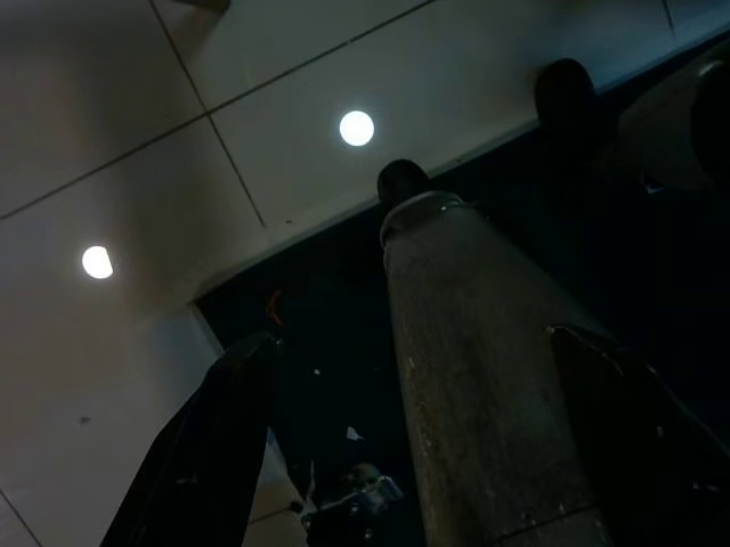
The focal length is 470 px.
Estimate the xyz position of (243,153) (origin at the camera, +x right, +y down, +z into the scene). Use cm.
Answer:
(-15.7, -14.9, 58.0)

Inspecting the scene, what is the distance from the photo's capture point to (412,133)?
1.885 feet

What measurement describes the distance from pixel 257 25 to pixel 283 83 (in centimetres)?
7.2

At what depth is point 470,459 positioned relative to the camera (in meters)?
0.111

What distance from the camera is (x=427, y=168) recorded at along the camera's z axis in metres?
0.579

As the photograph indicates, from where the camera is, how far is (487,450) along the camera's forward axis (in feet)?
0.361

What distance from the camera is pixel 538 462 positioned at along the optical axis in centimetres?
10.2

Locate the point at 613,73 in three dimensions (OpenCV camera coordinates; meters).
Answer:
(0.293, -0.240, 0.555)

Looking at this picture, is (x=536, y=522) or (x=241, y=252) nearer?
(x=536, y=522)

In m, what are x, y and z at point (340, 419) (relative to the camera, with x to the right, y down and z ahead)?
(-0.036, 0.188, 0.591)

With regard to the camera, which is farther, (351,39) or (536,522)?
(351,39)

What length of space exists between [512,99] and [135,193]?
0.482m

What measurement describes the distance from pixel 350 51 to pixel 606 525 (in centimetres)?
56.8

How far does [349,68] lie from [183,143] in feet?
0.739

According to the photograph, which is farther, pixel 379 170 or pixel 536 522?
pixel 379 170

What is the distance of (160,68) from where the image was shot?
56.0cm

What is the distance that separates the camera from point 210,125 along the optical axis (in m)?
0.574

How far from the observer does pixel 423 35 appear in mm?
555

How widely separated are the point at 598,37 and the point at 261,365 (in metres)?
0.618

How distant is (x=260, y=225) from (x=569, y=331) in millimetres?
525

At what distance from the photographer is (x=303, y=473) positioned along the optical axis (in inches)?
23.31
